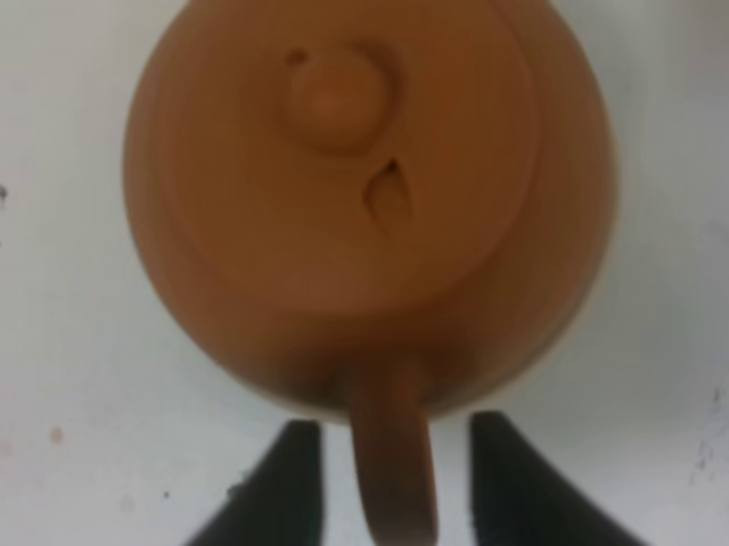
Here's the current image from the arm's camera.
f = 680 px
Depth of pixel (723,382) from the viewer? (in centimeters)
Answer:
15.9
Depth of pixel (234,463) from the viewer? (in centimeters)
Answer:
16.7
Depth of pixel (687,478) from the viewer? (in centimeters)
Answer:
15.8
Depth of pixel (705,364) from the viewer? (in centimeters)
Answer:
16.0
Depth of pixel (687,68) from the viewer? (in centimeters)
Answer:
16.4
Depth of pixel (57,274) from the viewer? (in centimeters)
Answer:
17.3
